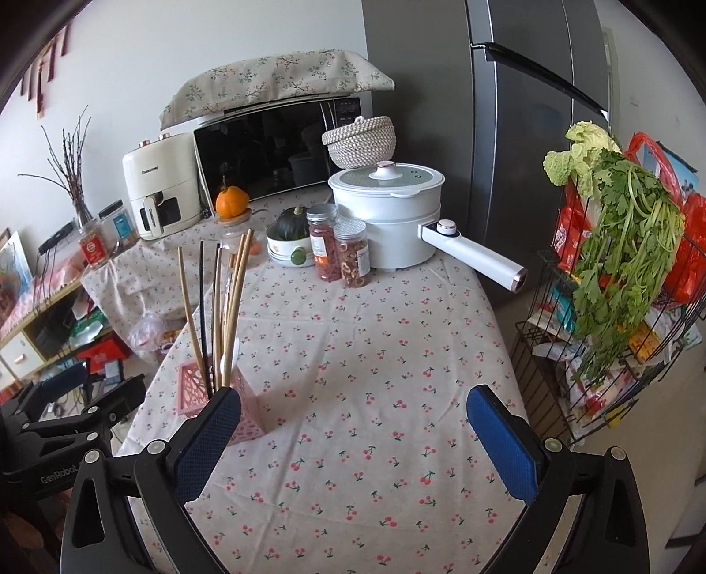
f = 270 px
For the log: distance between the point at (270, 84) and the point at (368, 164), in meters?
0.326 meters
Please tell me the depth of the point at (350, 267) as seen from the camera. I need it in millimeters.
494 millimeters
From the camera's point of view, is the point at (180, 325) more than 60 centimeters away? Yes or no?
yes
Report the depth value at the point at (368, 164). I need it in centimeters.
53.5 centimeters
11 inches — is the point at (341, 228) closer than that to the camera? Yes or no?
no
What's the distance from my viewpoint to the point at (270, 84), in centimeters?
45.8 centimeters
